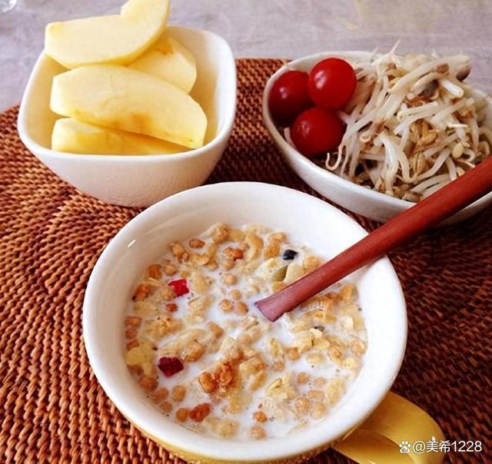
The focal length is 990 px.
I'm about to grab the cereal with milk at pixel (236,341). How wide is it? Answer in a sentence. The width across the cereal with milk at pixel (236,341) works out to 96 mm.
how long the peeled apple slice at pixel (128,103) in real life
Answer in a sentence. Measured along its longest side, the peeled apple slice at pixel (128,103) is about 73 mm.
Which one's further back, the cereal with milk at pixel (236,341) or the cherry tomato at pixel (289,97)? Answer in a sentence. Of the cereal with milk at pixel (236,341) and the cherry tomato at pixel (289,97), the more remote from the camera is the cherry tomato.
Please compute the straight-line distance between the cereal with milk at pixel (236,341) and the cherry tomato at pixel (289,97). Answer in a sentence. The 3D distance between the cereal with milk at pixel (236,341) and the cherry tomato at pixel (289,97) comes to 157 mm.
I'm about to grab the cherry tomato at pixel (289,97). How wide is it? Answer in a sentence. To grasp the cherry tomato at pixel (289,97), the gripper must open about 22 mm.
